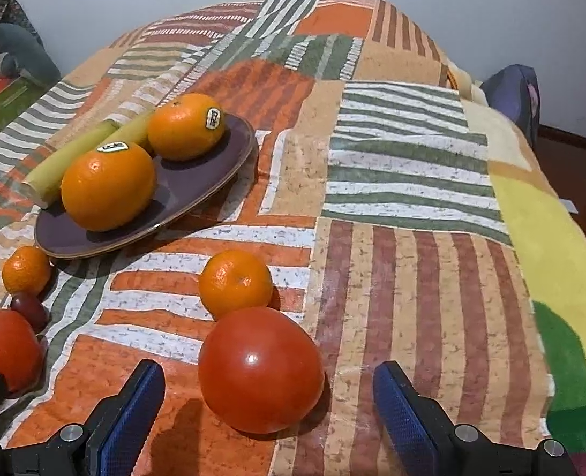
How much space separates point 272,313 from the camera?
120 mm

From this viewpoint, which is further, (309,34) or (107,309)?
(309,34)

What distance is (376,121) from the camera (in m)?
0.273

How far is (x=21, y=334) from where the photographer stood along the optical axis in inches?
4.81

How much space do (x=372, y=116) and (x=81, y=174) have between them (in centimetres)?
23.6

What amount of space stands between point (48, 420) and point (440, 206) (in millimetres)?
253

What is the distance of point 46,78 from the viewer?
1.144 meters

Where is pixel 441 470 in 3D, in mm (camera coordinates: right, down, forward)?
(36, 52, 57)

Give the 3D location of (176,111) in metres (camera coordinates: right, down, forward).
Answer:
(-0.087, -0.100, 0.232)

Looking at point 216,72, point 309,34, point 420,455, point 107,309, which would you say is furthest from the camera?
point 309,34

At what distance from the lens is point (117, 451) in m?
0.062

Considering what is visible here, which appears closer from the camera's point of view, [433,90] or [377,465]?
[377,465]

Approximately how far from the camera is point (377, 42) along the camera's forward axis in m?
0.433

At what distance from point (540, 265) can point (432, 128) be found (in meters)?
0.154

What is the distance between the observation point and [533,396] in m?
0.111

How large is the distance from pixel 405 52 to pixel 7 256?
1.788ft

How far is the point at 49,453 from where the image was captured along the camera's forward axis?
50 mm

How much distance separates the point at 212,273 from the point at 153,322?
1.66 inches

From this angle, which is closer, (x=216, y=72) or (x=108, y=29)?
(x=216, y=72)

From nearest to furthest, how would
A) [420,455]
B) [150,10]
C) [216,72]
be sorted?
[420,455] → [216,72] → [150,10]

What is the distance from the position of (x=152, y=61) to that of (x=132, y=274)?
45.1 centimetres

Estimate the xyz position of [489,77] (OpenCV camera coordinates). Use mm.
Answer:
(912, -772, 1204)

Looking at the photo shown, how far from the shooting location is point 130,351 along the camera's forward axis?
140 mm
